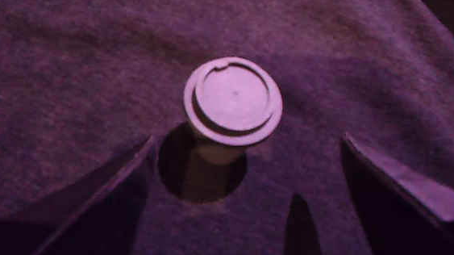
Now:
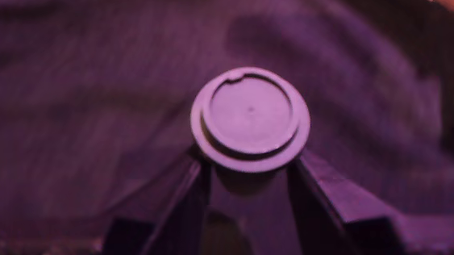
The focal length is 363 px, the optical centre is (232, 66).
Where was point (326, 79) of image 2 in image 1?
[396, 73]
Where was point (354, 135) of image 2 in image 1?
[420, 141]
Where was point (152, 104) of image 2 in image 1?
[192, 53]
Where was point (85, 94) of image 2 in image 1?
[120, 25]
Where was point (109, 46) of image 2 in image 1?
out of view
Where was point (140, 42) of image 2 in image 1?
out of view
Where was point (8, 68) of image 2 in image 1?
out of view
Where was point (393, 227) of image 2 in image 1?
on the gripper
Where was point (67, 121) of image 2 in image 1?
[94, 48]
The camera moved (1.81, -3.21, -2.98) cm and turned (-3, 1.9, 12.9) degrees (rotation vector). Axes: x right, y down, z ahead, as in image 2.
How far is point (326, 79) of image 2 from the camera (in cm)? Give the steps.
Same point in image 1: (396, 73)
Lens distortion: small
With the camera's turn undone = (396, 73) rotated by (3, -1.9, -12.9) degrees = (378, 19)
Disparity in y = 19 - 79 = -60 px
Pixels from centre = 19 - 66 = -47 px
Depth = (focal length * move down - pixels from centre * move ahead) / disparity = (363 * (-3.21) - (-47) * (-2.98)) / (-60) = (-1165.23 - 140.06) / (-60) = -1305.29 / (-60) = 21.8 cm
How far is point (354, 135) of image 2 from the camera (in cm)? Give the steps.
Same point in image 1: (420, 141)
Lens distortion: small
With the camera's turn undone = (420, 141) rotated by (3, -1.9, -12.9) degrees = (413, 79)
Disparity in x = 413 - 354 = 59 px
Pixels from centre = 413 - 232 = 181 px
Depth = (focal length * move right - pixels from centre * move ahead) / disparity = (363 * 1.81 - 181 * (-2.98)) / 59 = (657.03 - (-539.38)) / 59 = 1196.41 / 59 = 20.3 cm
